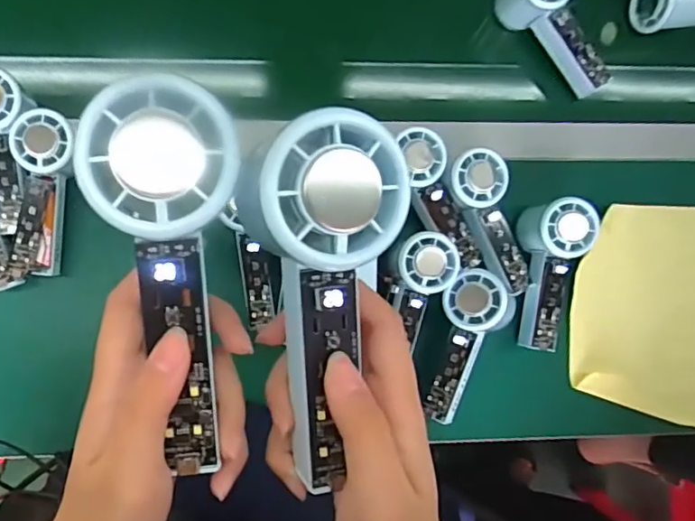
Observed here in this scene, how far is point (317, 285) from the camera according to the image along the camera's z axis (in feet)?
0.711

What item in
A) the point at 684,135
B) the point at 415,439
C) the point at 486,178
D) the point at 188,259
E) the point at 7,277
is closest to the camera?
the point at 188,259

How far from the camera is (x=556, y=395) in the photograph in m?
0.611

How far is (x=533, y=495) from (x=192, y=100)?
42.30 inches

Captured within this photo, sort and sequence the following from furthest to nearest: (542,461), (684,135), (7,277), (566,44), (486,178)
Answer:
(542,461)
(684,135)
(566,44)
(486,178)
(7,277)

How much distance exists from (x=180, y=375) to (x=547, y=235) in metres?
0.446

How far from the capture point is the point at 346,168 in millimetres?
204

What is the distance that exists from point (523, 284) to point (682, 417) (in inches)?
10.14

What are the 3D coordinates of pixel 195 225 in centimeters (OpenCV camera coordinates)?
(-5.6, -1.3, 19.2)

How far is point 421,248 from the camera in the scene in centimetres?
52.7

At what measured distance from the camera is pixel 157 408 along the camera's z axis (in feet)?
0.618

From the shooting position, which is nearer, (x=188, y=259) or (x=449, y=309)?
(x=188, y=259)

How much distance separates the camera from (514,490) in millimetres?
1102

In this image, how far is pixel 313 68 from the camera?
81.7cm

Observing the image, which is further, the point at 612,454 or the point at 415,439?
the point at 612,454

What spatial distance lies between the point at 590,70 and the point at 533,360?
307 millimetres

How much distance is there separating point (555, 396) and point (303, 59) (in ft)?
1.858

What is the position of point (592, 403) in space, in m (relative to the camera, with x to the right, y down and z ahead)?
(0.254, 0.152, 0.617)

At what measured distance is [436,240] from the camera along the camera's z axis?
53.2 cm

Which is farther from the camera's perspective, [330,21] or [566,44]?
[330,21]

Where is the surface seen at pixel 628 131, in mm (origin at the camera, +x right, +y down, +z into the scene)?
(333, -155, 724)

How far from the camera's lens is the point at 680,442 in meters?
0.929
